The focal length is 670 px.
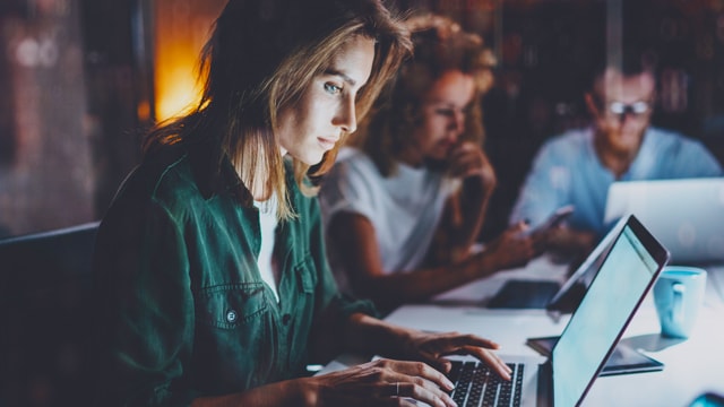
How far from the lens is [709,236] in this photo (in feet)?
5.69

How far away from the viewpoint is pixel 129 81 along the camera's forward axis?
3.17 meters

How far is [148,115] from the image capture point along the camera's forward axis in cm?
328

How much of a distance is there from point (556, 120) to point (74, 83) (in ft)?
9.99

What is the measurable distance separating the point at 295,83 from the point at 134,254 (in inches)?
15.2

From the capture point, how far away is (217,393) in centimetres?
108

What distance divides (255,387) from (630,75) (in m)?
2.90

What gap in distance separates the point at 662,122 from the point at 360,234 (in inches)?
98.7

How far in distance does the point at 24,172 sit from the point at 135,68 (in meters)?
2.61

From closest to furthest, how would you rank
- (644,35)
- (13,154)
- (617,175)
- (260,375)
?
(260,375) < (617,175) < (644,35) < (13,154)

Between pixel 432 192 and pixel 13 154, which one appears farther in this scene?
pixel 13 154

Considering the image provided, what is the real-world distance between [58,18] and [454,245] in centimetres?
385

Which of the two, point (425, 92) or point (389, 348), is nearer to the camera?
point (389, 348)

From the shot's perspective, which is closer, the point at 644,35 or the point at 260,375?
the point at 260,375

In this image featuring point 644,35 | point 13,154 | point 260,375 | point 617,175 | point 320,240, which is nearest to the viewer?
point 260,375

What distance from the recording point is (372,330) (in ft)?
4.29

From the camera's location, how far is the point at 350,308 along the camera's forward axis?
141cm

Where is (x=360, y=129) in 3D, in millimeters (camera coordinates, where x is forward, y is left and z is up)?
(2029, 5, 225)

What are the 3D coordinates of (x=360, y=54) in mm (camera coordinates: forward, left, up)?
(1154, 3, 257)

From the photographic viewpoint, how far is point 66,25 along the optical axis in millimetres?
4695

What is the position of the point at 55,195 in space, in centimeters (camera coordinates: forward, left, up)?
(479, 219, 6)

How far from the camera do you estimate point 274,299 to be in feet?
3.94

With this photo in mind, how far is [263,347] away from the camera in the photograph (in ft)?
3.83
